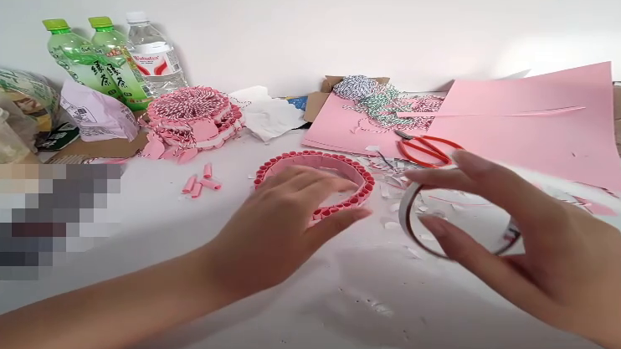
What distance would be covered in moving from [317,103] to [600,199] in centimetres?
39.3

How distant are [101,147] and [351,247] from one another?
411 millimetres

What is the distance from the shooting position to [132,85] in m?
0.435

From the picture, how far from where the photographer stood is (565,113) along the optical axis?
418 mm

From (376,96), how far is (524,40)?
34.1 cm

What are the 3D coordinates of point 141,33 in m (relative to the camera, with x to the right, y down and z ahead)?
(-0.258, -0.283, 0.347)

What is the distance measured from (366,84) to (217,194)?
368mm

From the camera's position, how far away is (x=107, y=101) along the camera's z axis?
1.094 ft

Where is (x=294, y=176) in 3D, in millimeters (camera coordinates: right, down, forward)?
(-14, 2, 217)

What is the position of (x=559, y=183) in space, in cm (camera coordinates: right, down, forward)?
(15.2, 0.5, 18.1)

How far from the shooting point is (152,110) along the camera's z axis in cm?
37.5

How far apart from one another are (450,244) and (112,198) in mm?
350

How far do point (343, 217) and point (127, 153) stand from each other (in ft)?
1.179

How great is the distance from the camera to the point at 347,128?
1.438ft

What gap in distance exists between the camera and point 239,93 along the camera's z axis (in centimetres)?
50.1

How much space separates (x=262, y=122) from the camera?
1.467 ft

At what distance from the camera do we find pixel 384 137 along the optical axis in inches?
16.30

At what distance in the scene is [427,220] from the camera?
0.154m
